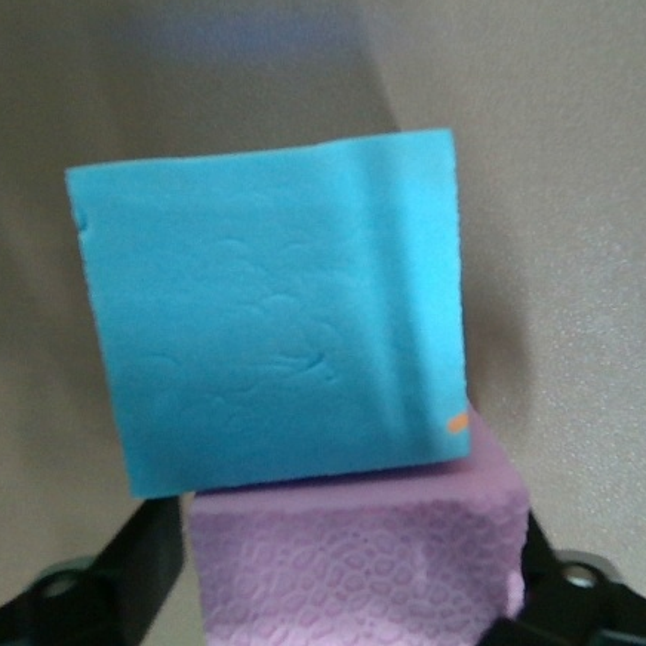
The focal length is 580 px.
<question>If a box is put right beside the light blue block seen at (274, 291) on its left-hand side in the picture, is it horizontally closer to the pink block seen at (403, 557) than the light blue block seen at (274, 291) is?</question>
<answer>no</answer>
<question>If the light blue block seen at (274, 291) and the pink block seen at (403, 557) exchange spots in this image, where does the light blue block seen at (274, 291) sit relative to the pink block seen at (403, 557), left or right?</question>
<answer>right</answer>
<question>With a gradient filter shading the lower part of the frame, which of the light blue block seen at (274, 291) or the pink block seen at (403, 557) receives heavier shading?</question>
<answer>the pink block</answer>
